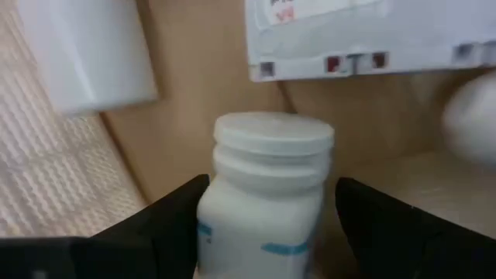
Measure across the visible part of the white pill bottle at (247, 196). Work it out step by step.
Real size ≈ 3.7 cm
Opposite edges: (206, 189), (322, 209)
Apparent size = √((322 − 206)² + (209 − 189)²) = 118 px
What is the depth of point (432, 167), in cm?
9.3
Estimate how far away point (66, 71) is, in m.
0.090
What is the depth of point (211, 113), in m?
0.113
